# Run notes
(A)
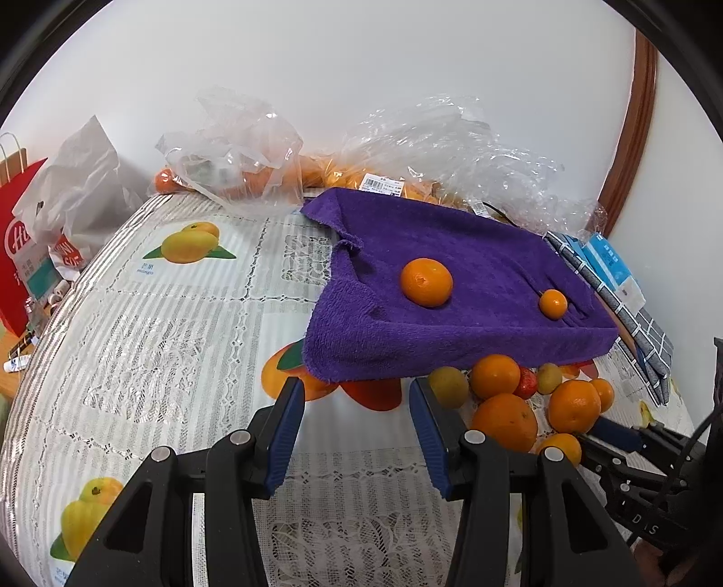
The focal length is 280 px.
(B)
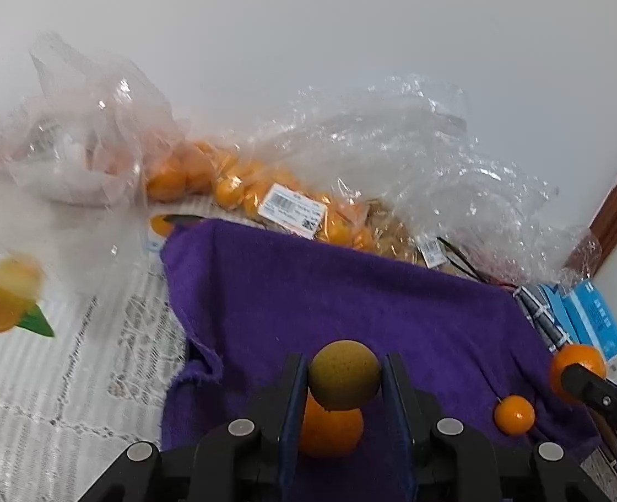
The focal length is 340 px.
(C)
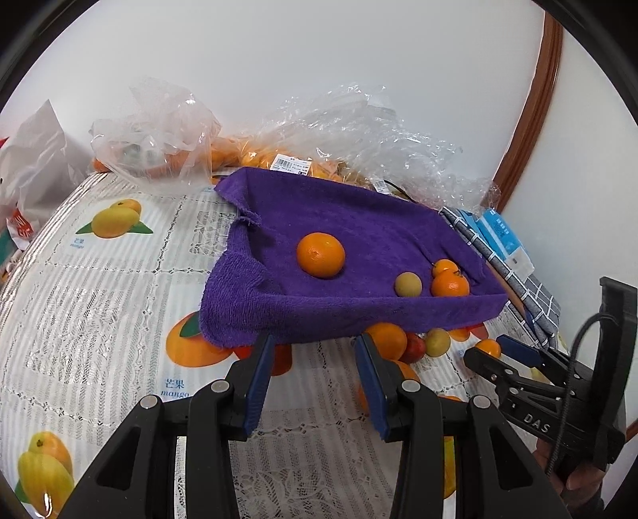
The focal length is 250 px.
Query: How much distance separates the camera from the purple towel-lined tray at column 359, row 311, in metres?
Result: 0.158
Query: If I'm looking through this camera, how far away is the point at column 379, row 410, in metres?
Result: 0.074
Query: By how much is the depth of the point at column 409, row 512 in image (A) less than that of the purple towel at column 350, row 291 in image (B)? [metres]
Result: 0.168
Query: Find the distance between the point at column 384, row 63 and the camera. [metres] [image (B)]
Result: 0.351
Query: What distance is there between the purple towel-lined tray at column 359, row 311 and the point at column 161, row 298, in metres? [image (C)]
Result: 0.139
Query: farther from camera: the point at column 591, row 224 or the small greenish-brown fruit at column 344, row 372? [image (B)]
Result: point at column 591, row 224
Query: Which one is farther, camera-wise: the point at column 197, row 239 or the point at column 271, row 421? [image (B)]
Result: point at column 197, row 239
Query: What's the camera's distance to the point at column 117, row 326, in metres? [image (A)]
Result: 0.142
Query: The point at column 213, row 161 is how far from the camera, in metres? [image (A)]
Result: 0.198
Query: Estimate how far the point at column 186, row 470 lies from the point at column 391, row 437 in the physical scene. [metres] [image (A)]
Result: 0.104
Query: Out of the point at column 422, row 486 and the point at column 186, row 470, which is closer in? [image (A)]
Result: point at column 186, row 470
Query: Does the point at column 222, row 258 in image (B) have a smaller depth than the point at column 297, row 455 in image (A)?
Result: no
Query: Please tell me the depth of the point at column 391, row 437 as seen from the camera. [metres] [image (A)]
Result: 0.138
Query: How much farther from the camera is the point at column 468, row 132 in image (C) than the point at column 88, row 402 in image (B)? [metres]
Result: 0.331
